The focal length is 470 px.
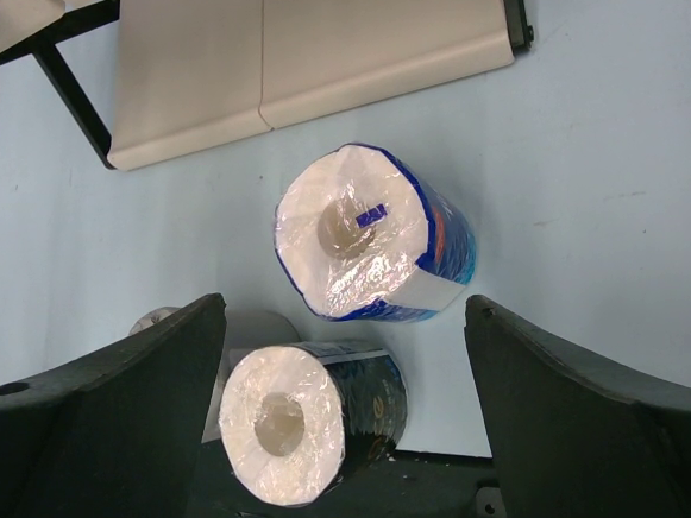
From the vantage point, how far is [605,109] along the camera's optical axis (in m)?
0.318

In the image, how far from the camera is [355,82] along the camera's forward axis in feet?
1.293

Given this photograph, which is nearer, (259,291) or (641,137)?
(641,137)

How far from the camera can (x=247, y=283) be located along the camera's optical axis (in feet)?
1.473

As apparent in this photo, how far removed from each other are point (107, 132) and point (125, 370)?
0.564m

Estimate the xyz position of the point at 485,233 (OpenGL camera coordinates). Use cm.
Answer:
(10.5, 1.9, -34.7)

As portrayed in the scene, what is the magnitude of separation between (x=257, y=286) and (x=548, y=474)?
0.375 metres

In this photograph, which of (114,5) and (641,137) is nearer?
(641,137)

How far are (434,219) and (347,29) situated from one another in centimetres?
23.5

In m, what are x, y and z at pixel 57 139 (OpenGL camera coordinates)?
(-0.414, 0.172, -0.662)

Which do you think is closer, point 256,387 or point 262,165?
point 256,387

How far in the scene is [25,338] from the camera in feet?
2.062

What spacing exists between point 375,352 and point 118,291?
345 mm

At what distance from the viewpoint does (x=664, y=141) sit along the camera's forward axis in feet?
0.981

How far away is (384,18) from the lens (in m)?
0.385

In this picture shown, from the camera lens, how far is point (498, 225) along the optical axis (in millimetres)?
343

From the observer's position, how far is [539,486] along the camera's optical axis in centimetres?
9.4

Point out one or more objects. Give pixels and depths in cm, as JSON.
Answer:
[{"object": "bottom shelf board", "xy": [305, 48], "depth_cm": 42.4}, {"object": "blue-wrapped roll", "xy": [370, 234], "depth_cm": 26.6}]
